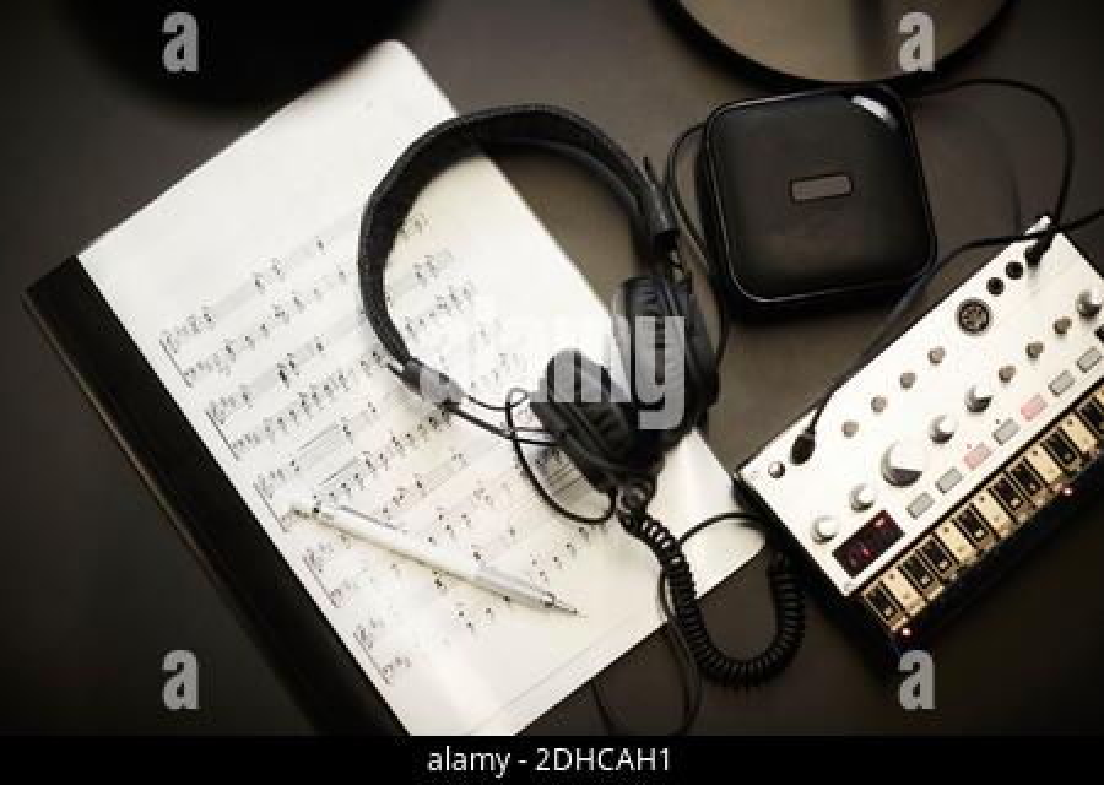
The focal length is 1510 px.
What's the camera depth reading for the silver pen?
70.7 centimeters
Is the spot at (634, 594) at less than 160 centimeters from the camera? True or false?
true
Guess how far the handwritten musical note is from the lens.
72.1 centimeters
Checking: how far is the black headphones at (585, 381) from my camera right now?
66.9 centimeters
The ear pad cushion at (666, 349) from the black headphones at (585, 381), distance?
3.8 centimeters
